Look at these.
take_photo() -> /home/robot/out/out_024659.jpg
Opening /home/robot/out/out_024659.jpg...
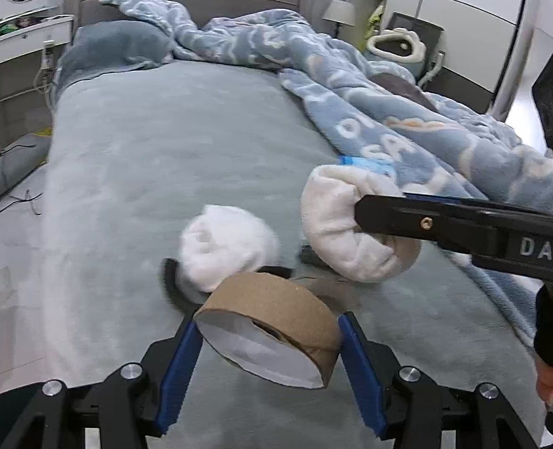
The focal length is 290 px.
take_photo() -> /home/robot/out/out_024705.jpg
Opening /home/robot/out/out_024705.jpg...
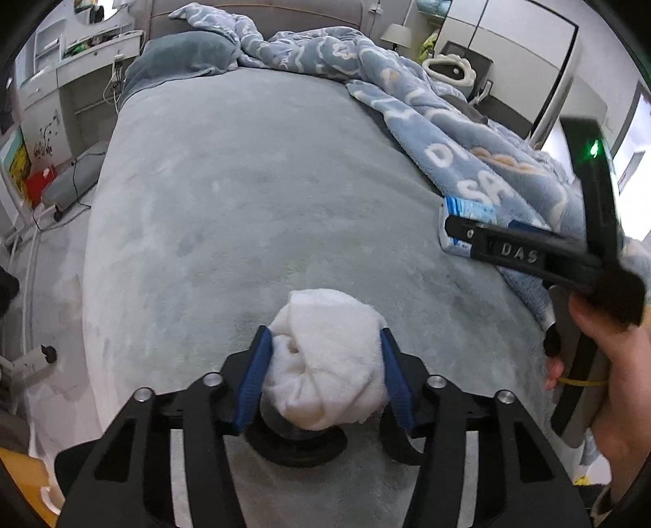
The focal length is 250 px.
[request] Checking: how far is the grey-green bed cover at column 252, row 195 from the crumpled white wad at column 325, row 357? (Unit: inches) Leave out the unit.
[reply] 6.3
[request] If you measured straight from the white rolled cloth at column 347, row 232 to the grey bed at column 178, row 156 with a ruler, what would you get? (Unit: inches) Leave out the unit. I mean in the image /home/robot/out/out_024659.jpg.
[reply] 10.3
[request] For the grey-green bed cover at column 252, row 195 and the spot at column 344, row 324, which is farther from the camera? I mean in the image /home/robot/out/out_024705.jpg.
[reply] grey-green bed cover at column 252, row 195
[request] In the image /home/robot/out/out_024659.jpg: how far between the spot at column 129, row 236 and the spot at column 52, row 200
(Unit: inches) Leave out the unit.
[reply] 5.8
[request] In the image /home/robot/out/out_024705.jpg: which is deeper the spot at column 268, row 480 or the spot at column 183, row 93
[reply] spot at column 183, row 93
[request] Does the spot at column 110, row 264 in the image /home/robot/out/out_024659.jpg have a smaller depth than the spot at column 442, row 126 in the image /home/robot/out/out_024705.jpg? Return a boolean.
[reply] true
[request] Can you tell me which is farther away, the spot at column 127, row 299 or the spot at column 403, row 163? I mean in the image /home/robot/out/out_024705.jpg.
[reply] spot at column 403, row 163
